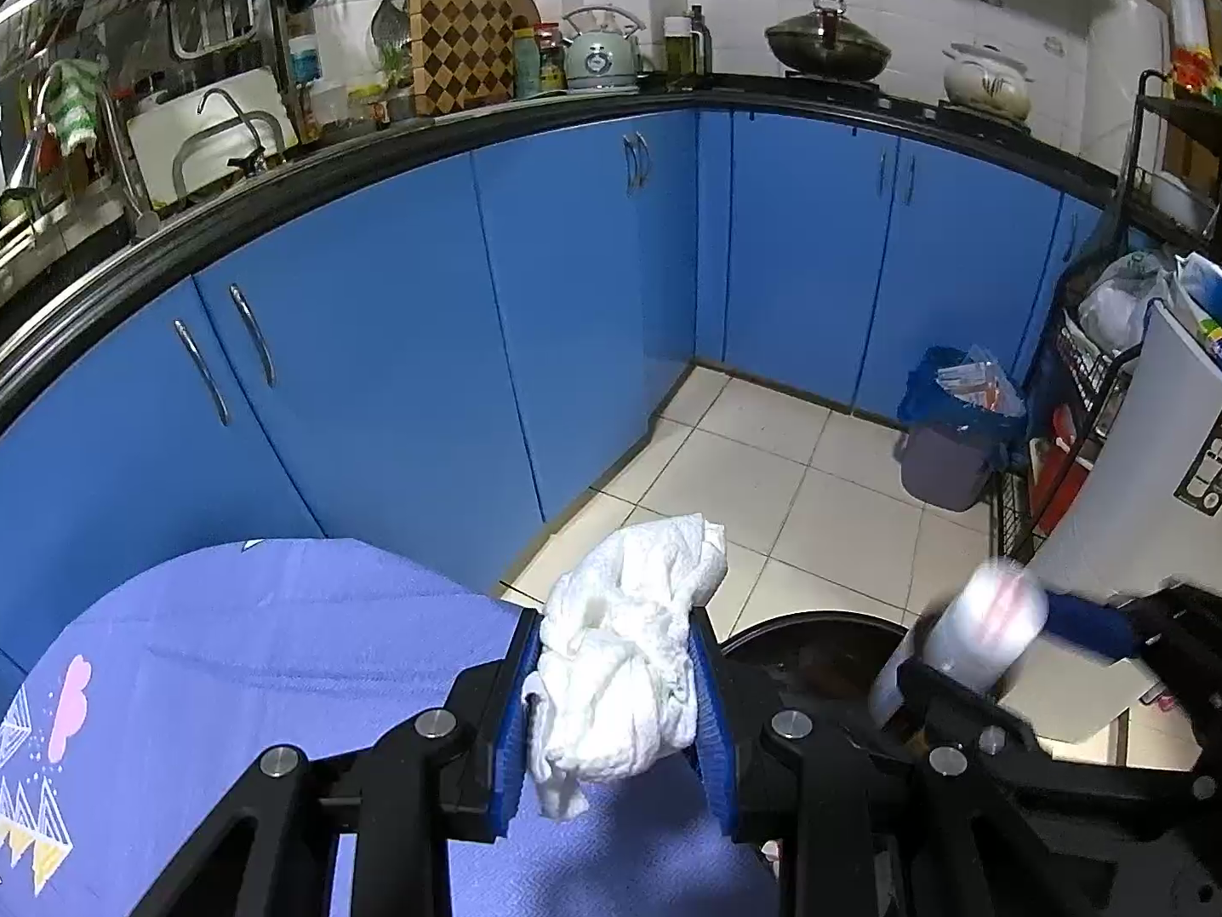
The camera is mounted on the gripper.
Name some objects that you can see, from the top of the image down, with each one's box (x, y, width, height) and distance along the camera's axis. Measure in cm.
1. blue cabinet: [725, 112, 173, 292]; 95.0 cm
2. blue cabinet: [629, 112, 69, 299]; 95.6 cm
3. blue cabinet: [471, 120, 177, 399]; 69.6 cm
4. blue cabinet: [855, 140, 205, 279]; 79.4 cm
5. blue cabinet: [197, 157, 343, 433]; 50.6 cm
6. gray trash bin: [900, 425, 95, 87]; 96.8 cm

